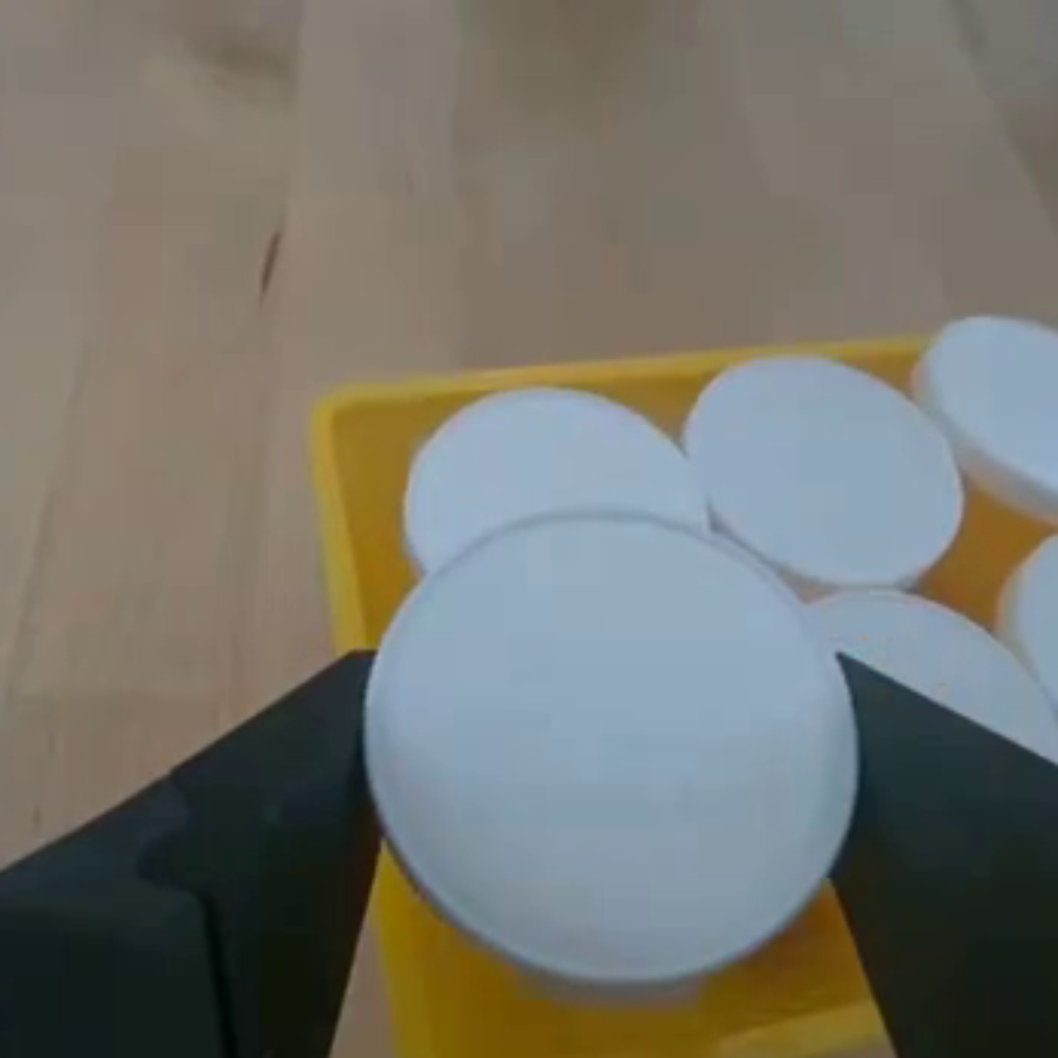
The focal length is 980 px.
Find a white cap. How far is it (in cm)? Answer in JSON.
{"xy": [614, 721], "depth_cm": 8.4}
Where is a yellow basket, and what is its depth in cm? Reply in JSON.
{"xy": [492, 1041], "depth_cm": 11.5}
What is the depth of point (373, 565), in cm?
14.7
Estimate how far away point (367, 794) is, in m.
0.092
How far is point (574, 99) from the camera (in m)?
0.302
